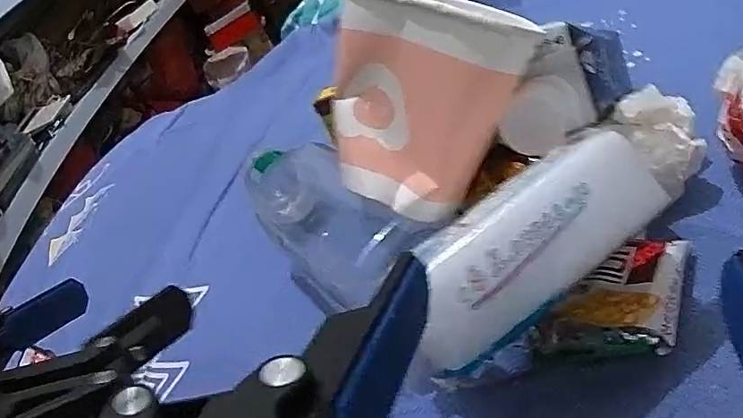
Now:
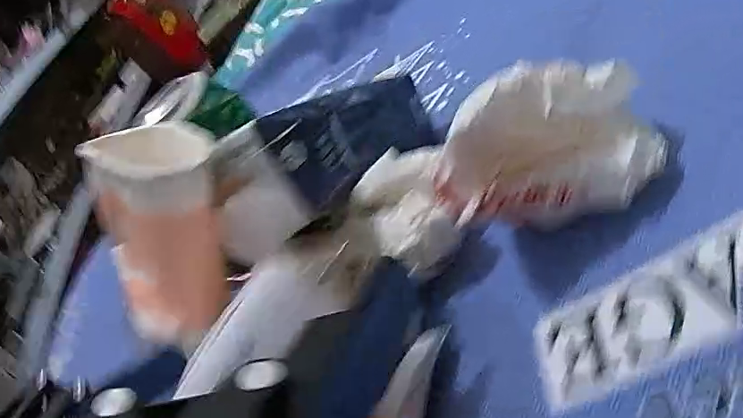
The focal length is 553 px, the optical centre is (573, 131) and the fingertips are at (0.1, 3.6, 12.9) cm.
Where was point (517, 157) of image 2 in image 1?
out of view
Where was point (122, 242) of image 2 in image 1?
[362, 93]
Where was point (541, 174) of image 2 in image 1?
out of view
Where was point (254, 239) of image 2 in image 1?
[530, 132]
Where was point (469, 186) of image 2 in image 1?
out of view
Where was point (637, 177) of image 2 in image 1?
out of view
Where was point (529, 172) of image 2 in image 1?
out of view
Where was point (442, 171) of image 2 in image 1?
[739, 101]
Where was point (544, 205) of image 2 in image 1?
out of view
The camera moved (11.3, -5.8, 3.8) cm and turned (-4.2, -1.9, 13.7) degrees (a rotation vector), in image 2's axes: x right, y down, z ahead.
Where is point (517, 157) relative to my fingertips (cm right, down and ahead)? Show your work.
In image 1: out of view, so can't triangulate
Depth by eye ~ 17.9 cm
Right of the camera = (x - centre x) * depth / focal length = (517 - 573) * 17.9 / 553 = -1.8 cm
Down from the camera = (y - centre y) * depth / focal length = (157 - 131) * 17.9 / 553 = 0.8 cm
Offset = (right, down, depth) - fingertips = (-1.8, 0.8, 17.9) - (0.1, 3.6, 12.9) = (-1.9, -2.8, 5.0) cm
Between the fingers? no
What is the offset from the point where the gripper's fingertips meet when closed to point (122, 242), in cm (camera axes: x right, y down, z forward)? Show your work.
In image 1: (362, 93)
Lens distortion: too large to triangulate
Depth by eye ~ 17.2 cm
Right of the camera ~ -19.0 cm
Down from the camera ~ 4.7 cm
Offset = (right, down, depth) - fingertips = (-19.0, 4.7, 17.2) - (0.1, 3.6, 12.9) = (-19.1, 1.1, 4.3) cm
Between the fingers? no
